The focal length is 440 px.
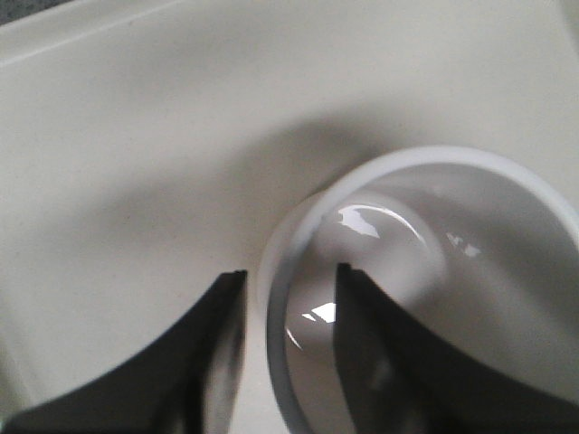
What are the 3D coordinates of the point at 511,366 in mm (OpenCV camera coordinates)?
(77, 59, 155)

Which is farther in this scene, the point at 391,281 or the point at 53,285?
the point at 391,281

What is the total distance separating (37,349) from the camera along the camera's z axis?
0.581 feet

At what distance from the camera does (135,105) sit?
0.187 meters

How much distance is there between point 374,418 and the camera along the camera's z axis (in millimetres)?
91

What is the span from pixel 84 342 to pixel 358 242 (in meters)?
0.121

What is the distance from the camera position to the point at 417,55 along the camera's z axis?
0.206 m

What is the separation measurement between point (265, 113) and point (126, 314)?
0.102 m

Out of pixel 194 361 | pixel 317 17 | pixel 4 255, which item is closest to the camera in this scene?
pixel 194 361

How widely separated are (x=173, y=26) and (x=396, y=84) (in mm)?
102

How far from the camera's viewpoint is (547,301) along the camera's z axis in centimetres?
14.8

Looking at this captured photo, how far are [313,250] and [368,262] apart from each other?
0.085 ft

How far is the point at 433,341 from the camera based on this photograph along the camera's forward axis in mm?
83

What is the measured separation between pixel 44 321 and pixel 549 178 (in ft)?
0.756

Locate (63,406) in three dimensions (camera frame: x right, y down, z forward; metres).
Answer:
(-0.032, 0.029, 0.063)

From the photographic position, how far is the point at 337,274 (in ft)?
0.389

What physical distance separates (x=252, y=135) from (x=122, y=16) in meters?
0.073

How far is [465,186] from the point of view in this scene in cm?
15.0

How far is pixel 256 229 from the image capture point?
19.2cm

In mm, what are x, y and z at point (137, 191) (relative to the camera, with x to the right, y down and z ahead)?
(-64, -2, 185)

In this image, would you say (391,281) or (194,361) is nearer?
(194,361)

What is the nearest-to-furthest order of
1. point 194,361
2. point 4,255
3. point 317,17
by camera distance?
point 194,361 < point 4,255 < point 317,17

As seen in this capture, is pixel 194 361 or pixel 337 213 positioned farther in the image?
pixel 337 213
